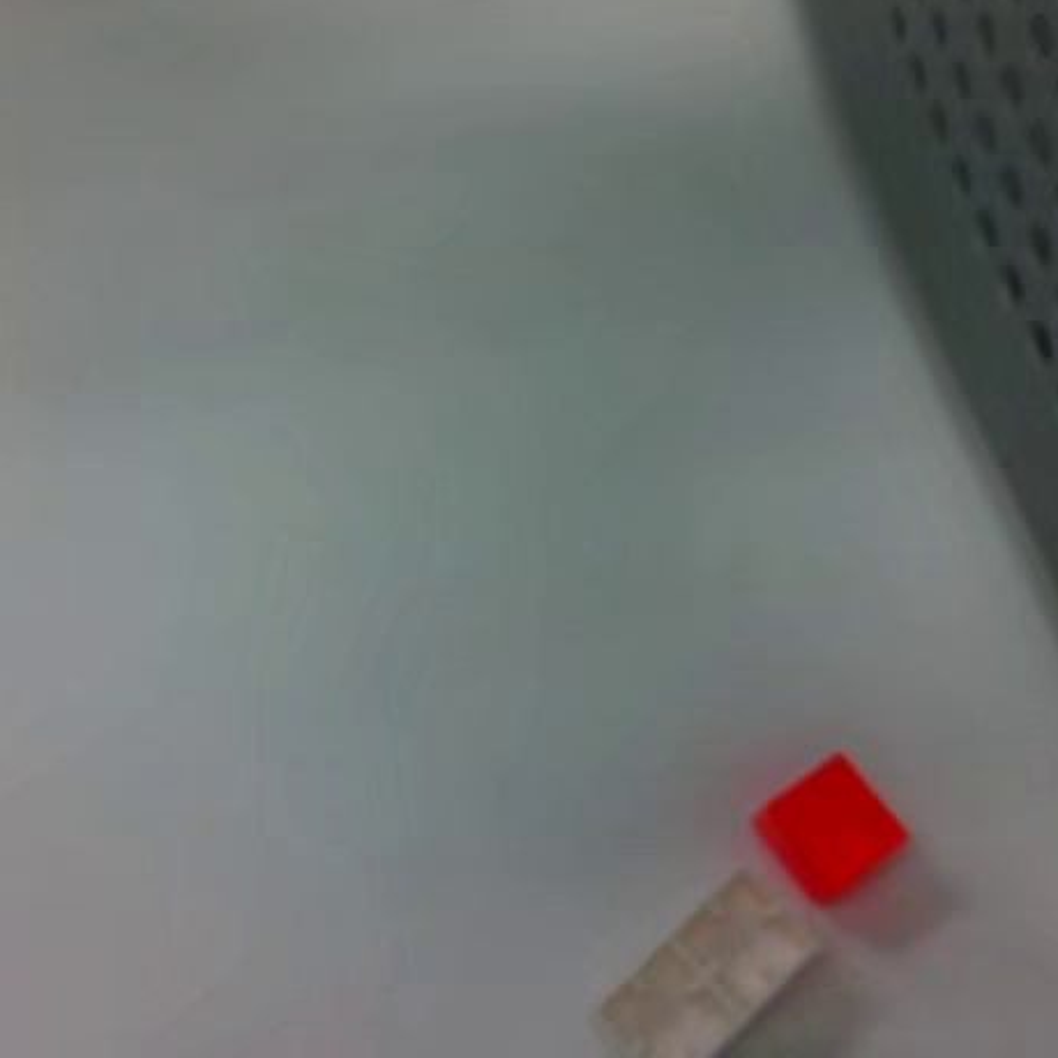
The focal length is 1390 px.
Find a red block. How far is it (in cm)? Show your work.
Position in the image: (828, 826)
Endpoints: (786, 865), (874, 794)
Apparent span = √((874 − 786)² + (865 − 794)²) = 113 px
Real span ≈ 1.9 cm
Depth = focal length × real span / apparent span = 1390 × 1.9 / 113 = 23.4 cm
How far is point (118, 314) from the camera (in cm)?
26.2
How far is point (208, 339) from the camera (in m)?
0.261
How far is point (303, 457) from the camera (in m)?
0.252
